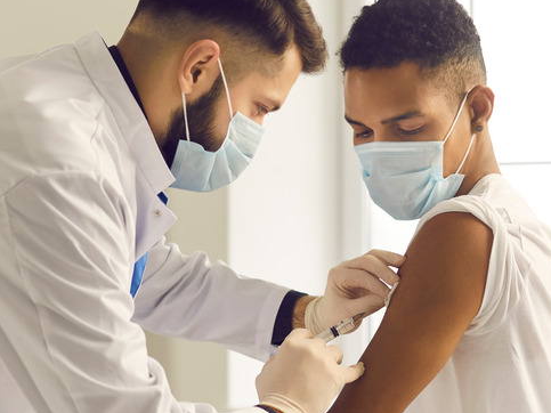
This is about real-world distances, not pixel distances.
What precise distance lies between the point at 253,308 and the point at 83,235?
68 centimetres

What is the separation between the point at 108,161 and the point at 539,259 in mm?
574

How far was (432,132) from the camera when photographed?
133cm

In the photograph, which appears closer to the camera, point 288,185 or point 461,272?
point 461,272

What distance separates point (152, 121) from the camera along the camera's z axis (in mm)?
1239

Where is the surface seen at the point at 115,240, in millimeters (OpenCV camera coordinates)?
(-176, 37, 1012)

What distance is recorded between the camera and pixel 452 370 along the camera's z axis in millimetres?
1186

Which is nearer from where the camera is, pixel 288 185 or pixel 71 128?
pixel 71 128

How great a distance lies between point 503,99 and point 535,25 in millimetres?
212

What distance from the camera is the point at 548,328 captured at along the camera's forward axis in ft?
3.95

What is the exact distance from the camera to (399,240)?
2.62 m

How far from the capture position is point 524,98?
251 cm

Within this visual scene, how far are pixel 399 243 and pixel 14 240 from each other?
178cm

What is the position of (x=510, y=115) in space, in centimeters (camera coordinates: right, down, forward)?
(63, -24, 252)

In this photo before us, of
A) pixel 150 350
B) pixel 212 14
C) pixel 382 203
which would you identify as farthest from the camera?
pixel 150 350

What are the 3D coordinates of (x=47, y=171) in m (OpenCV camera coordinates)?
(-0.24, -0.04, 0.97)

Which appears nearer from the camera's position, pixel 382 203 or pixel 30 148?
pixel 30 148

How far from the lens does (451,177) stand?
1368mm

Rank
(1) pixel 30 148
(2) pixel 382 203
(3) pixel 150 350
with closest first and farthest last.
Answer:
1. (1) pixel 30 148
2. (2) pixel 382 203
3. (3) pixel 150 350

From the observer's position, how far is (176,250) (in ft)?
5.43

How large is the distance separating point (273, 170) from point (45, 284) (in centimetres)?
148

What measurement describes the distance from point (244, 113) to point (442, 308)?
0.38 metres

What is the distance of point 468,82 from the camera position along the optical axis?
137 cm
